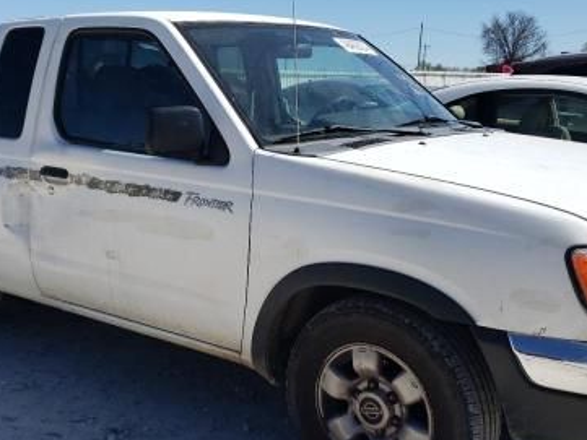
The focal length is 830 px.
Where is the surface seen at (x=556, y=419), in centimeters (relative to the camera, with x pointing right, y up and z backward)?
(87, -66, -274)

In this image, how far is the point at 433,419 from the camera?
2956 millimetres

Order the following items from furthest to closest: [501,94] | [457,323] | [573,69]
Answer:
1. [573,69]
2. [501,94]
3. [457,323]

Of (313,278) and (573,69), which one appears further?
(573,69)

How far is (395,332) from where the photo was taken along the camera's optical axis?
2.97 metres

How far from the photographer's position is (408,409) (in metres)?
3.08

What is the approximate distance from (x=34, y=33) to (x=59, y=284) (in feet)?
4.28

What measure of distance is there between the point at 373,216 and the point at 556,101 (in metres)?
3.90

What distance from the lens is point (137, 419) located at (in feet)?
13.2

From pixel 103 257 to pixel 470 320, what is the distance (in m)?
1.81

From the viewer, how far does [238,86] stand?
3609mm

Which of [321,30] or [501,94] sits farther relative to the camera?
[501,94]

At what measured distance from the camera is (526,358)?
272 cm

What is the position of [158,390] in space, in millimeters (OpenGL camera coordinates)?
(-714, -903, -4355)

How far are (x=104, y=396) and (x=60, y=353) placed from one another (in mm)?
759

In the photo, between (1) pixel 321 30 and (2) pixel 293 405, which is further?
(1) pixel 321 30

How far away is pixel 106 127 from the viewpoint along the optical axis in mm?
3908

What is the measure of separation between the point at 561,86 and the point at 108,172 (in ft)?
12.9

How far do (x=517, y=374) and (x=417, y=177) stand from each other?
77 cm

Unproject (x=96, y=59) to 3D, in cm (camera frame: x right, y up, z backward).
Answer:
(-95, 78, -403)

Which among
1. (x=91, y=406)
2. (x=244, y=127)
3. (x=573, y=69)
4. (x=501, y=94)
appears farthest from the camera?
(x=573, y=69)

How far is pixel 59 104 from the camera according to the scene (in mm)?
4094

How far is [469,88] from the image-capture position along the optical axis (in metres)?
6.79
